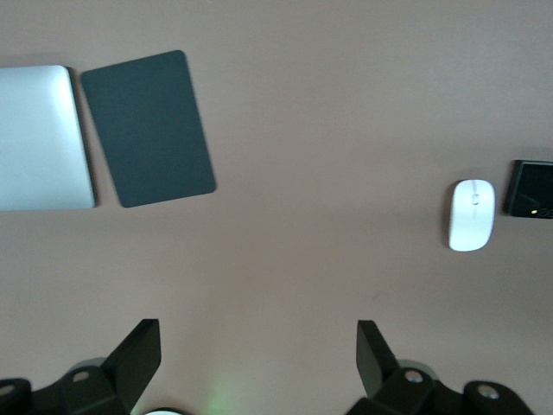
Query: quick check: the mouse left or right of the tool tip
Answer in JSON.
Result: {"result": "right"}
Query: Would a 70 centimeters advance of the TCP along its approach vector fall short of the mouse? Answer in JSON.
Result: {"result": false}
